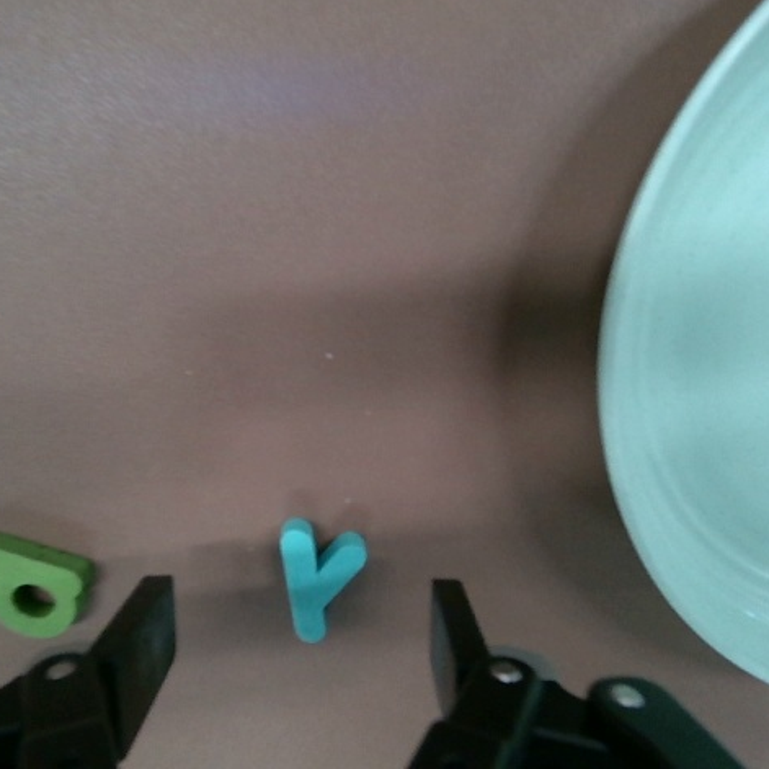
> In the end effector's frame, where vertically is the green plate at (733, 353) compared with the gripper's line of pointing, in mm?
67 up
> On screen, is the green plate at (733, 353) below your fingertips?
no
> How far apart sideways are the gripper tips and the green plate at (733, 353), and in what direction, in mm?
109 to the right
